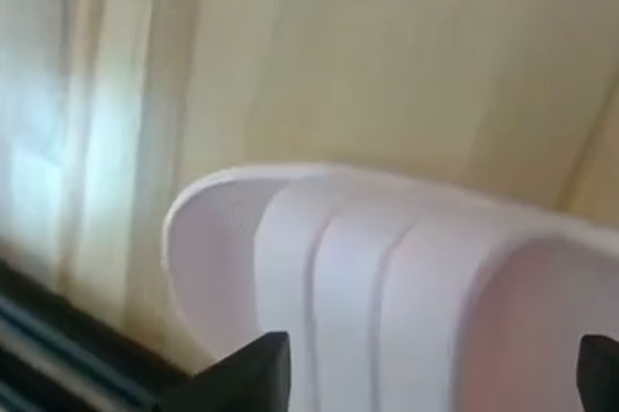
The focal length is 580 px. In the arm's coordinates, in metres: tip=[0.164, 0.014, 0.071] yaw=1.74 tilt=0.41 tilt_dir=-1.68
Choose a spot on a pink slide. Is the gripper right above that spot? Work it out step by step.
Pink slide: at (436, 288)
Going straight down, the gripper lands at: (464, 323)
Offset right in the image ≈ -0.008 m
Offset up in the image ≈ 0.005 m
Image right, in the arm's axes = (cos(yaw), sin(yaw)) = (cos(1.74), sin(1.74)) = (-0.168, 0.986)
Image up, in the arm's axes = (-sin(yaw), cos(yaw)) = (-0.986, -0.168)
Move = offset right × image right + offset up × image up = -0.008 × (-0.168, 0.986) + 0.005 × (-0.986, -0.168) = (-0.004, -0.009) m
Target = tip + move = (0.164, 0.014) + (-0.004, -0.009) = (0.160, 0.005) m
Distance to move = √((-0.004)² + (-0.009)²) = 0.010 m
Lined up (within 0.02 m)? 0.010 < 0.02, so yes
